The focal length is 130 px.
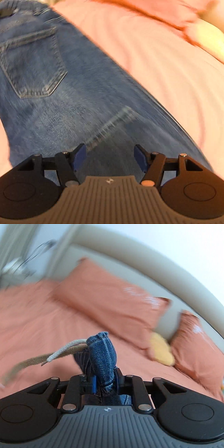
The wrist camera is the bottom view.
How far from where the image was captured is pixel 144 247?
2.308 feet

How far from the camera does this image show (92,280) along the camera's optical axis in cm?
64.0

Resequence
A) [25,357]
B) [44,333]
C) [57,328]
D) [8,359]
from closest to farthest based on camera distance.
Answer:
[8,359] < [25,357] < [44,333] < [57,328]

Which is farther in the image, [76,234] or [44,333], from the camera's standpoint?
[76,234]

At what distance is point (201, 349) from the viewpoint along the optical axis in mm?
673

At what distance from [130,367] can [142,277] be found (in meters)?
0.605

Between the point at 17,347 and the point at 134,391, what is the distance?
0.342 metres

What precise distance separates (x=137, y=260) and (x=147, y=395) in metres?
0.887

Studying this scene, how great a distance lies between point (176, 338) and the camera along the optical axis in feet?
2.514

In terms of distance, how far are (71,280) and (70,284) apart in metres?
0.031

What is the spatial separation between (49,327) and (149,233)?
3.090 ft

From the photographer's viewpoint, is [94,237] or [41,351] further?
[94,237]

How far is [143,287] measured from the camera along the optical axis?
0.782m

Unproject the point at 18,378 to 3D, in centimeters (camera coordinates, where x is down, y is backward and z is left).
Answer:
(9.5, -21.9, 20.9)

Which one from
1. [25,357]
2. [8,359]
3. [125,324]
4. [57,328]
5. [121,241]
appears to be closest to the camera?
[8,359]

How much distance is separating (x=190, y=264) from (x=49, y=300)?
101.4 centimetres

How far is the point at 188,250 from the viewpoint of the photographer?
2.266 ft

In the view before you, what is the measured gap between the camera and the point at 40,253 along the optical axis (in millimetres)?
861

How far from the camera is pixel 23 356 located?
0.272 m

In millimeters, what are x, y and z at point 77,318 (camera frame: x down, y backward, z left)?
(-82, -579, 162)

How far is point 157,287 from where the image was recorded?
30.73 inches

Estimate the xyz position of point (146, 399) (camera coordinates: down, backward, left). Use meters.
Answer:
(0.037, -0.066, -0.020)
